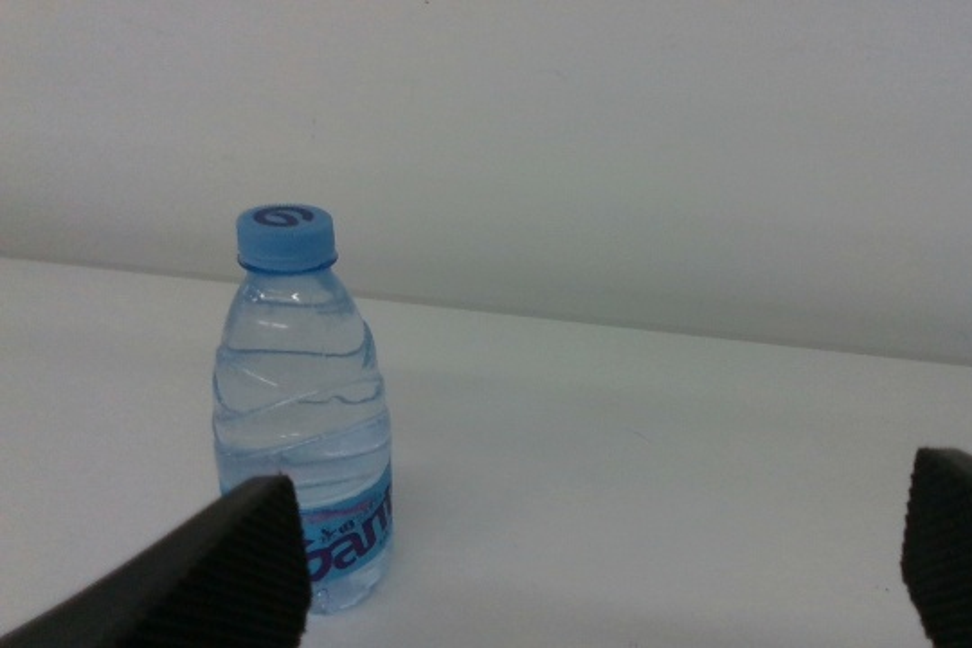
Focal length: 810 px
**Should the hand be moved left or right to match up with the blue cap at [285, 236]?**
left

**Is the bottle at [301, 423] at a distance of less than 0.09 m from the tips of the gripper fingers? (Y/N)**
N

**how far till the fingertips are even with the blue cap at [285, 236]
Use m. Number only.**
0.161

